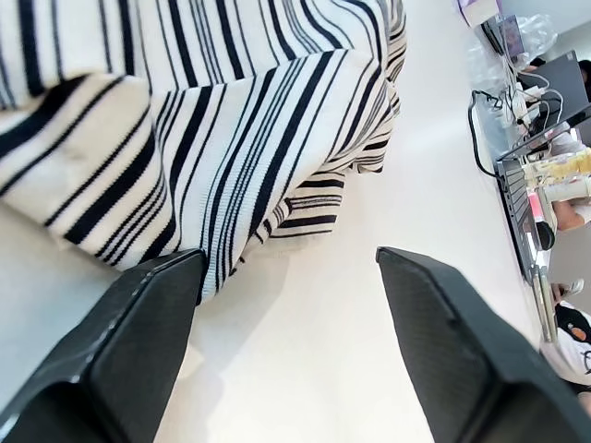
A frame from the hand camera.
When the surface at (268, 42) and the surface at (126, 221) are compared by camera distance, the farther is the surface at (268, 42).
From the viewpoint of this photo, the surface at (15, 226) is seven centimetres away.
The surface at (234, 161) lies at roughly ten centimetres from the camera.
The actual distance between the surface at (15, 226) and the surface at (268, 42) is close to ten centimetres.
